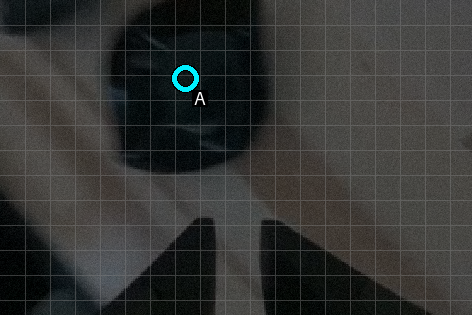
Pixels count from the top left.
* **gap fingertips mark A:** 146 millimeters
